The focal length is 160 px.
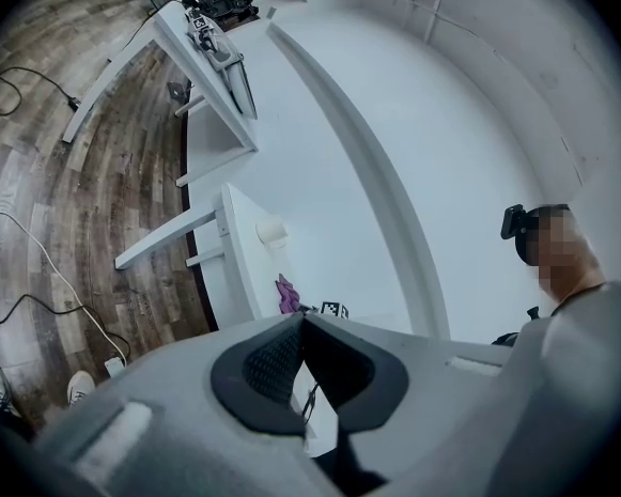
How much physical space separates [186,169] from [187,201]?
294 mm

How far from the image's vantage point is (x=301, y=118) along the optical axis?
3.248ft

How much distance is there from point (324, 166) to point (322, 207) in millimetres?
286

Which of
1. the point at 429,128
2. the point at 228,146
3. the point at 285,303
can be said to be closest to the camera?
the point at 285,303

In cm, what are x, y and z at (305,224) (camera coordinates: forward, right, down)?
(95.0, -3.1, -13.9)

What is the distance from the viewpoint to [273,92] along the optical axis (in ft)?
3.324

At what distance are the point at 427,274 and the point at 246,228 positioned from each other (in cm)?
94.7

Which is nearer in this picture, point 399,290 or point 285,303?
point 285,303

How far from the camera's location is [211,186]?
100.7 centimetres

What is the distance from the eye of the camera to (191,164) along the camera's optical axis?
3.340ft

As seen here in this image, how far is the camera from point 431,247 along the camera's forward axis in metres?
0.747

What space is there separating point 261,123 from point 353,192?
0.892 m

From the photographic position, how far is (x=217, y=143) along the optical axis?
1002 millimetres

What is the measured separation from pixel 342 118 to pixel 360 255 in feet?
3.295

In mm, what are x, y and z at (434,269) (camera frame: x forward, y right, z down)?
(748, 653, 123)

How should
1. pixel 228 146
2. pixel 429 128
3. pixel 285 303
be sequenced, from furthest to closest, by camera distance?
pixel 228 146 → pixel 429 128 → pixel 285 303

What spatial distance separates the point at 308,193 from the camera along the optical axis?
0.959m

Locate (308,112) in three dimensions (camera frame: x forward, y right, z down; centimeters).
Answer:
(99.1, -0.4, -102.7)

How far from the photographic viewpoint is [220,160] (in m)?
0.967

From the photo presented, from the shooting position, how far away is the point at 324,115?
0.983 m

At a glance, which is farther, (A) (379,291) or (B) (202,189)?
(B) (202,189)

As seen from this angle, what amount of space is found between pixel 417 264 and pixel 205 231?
1.387 metres
